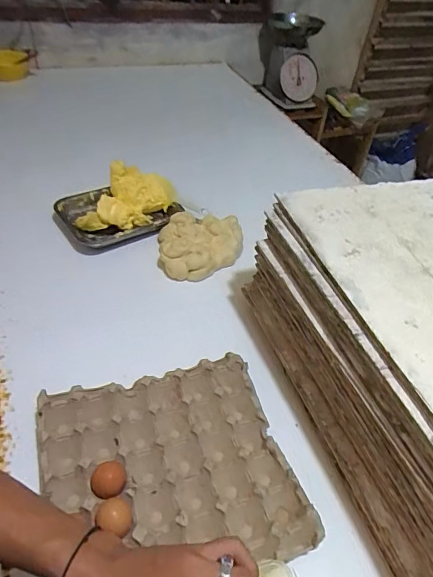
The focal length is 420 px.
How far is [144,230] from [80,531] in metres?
0.684

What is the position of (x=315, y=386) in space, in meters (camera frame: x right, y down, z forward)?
(0.152, 0.151, 0.646)

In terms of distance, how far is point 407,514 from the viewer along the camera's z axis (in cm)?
48.3

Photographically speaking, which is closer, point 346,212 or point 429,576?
point 429,576

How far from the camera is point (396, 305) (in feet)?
1.705

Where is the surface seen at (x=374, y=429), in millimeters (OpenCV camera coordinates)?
(187, 166, 497)

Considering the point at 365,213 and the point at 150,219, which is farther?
the point at 150,219

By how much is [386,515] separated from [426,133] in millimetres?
2327

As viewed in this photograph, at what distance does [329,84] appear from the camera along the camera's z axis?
212.6cm

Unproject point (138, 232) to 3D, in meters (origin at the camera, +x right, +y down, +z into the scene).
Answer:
(-0.174, -0.125, 0.942)

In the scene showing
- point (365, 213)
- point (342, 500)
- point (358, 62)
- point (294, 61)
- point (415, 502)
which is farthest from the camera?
point (358, 62)

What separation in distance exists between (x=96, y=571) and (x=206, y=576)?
0.290ft

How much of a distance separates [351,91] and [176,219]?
5.777 feet

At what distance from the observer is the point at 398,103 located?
2389 mm

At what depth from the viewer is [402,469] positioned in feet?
1.517

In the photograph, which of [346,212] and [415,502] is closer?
[415,502]

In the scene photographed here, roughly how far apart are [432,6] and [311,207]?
2.200 meters

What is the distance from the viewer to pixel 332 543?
568mm

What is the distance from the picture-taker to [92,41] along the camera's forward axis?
6.428 feet

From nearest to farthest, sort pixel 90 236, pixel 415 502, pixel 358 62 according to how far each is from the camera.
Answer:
1. pixel 415 502
2. pixel 90 236
3. pixel 358 62

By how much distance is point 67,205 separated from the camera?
1.018 meters

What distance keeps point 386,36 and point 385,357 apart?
2.243 m

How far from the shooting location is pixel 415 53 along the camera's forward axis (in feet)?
7.641
